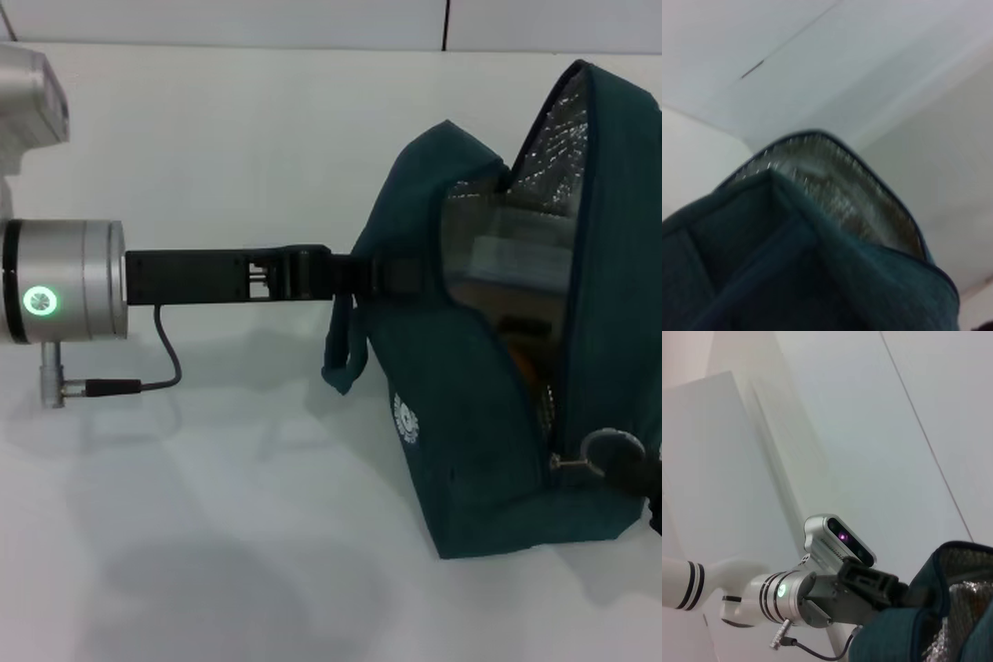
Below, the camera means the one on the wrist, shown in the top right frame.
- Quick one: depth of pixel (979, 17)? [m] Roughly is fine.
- 1.03 metres.
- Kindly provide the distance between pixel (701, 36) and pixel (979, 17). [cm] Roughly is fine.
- 77 centimetres or so.
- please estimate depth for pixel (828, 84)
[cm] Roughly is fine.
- 85 centimetres from the camera.
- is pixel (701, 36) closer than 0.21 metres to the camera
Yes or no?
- No.
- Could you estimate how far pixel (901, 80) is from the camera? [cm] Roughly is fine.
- It's about 111 centimetres away.
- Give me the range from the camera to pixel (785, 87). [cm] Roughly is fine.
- I'd say 75 centimetres.
